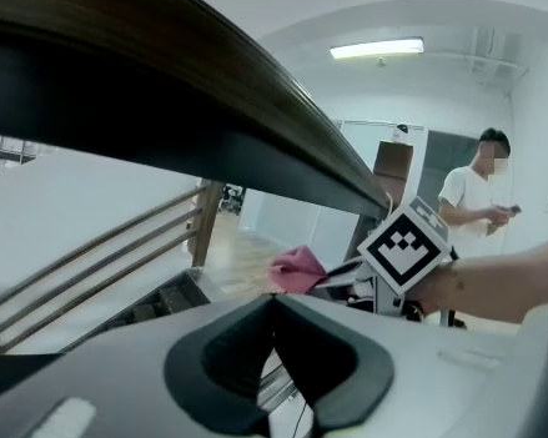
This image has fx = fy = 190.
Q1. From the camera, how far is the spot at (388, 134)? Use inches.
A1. 84.1 inches.

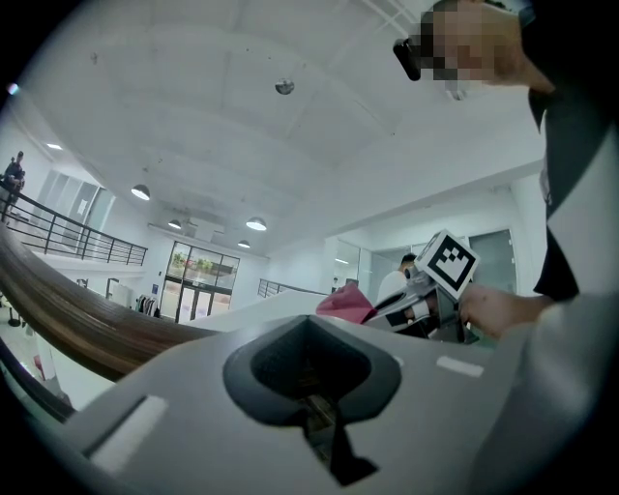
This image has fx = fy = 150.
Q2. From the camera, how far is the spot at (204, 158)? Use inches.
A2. 107.2 inches.

